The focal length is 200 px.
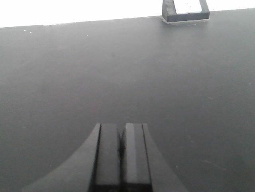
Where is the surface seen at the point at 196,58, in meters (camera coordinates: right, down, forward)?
(0.174, -0.067, 0.465)

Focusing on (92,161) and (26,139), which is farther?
(26,139)

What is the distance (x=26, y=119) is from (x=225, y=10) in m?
0.821

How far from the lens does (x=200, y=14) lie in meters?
0.693

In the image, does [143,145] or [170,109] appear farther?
[170,109]

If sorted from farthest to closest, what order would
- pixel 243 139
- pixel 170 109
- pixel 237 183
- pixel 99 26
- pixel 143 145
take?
1. pixel 99 26
2. pixel 170 109
3. pixel 243 139
4. pixel 237 183
5. pixel 143 145

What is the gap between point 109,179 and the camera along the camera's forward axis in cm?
7.6

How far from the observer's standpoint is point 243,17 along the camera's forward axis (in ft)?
2.281

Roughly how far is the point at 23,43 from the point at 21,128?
407 mm

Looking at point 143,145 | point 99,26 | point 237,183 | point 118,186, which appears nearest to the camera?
point 118,186

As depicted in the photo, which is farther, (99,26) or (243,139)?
(99,26)

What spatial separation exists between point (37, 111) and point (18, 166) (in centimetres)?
10.9

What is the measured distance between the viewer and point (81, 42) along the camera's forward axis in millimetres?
608

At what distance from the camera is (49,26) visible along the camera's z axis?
2.450 feet

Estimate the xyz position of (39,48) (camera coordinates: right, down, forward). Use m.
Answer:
(-0.249, -0.116, 0.590)

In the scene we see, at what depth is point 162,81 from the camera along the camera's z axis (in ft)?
1.295

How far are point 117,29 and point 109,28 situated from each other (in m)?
0.031

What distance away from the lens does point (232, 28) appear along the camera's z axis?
62.0cm

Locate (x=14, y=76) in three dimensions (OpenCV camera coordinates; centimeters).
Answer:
(-24.6, -2.4, 45.2)

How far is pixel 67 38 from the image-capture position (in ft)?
2.119

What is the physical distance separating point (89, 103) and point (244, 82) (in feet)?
0.962

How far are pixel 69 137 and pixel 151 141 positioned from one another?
0.704 feet

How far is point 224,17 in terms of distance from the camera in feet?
2.337
